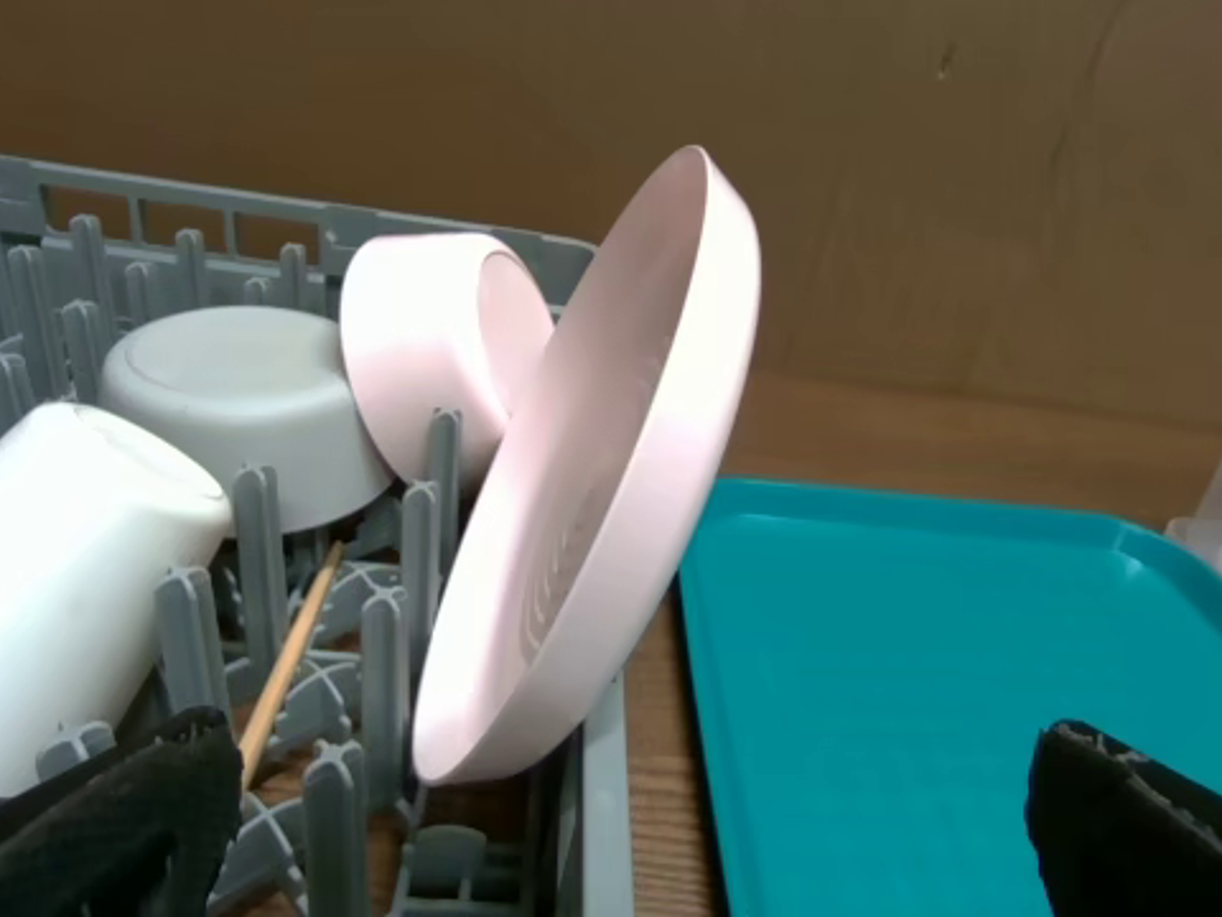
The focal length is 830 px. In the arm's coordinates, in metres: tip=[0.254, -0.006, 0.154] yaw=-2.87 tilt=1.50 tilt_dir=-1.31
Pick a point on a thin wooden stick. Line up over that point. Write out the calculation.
Thin wooden stick: at (271, 699)
Going straight down, the gripper lands: below the picture
Offset right in the picture ≈ -0.094 m
Offset up in the picture ≈ 0.122 m
Picture right, in the arm's axes = (cos(yaw), sin(yaw)) = (cos(-2.87), sin(-2.87)) = (-0.963, -0.268)
Picture up, in the arm's axes = (-sin(yaw), cos(yaw)) = (0.268, -0.963)
Move = offset right · picture right + offset up · picture up = -0.094 · (-0.963, -0.268) + 0.122 · (0.268, -0.963) = (0.123, -0.092) m
New position = tip + move = (0.254, -0.006) + (0.123, -0.092) = (0.377, -0.098) m
Length of the move = √(0.123² + (-0.092)²) = 0.154 m
Lined up to begin with (within 0.02 m)? 0.154 ≥ 0.02, so no
